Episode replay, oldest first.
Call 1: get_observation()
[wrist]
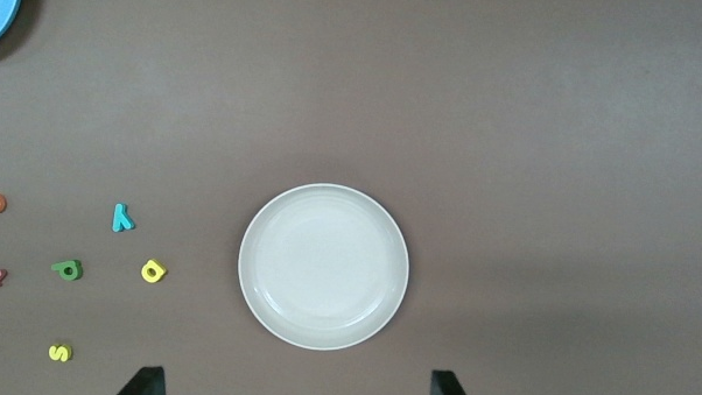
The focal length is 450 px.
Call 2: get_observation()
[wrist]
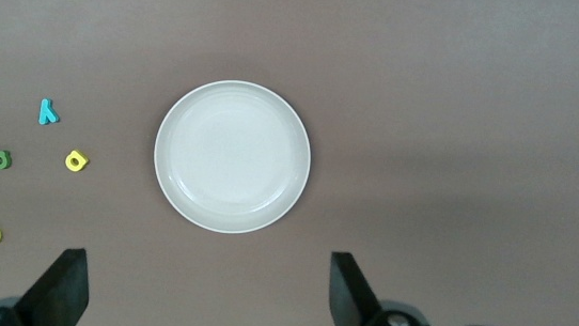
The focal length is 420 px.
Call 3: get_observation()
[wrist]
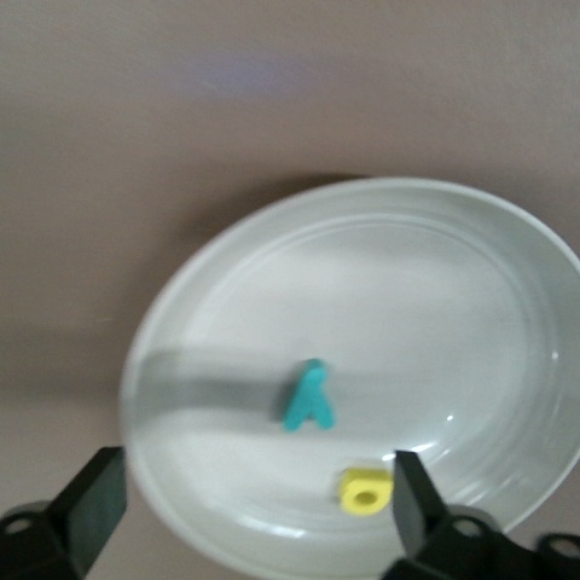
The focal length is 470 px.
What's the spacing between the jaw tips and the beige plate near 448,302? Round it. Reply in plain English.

Distance is 10 centimeters.

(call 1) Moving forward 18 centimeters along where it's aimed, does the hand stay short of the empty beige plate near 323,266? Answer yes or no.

Yes.

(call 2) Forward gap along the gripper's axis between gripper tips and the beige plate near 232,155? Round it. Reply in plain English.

About 38 centimeters, forward only.

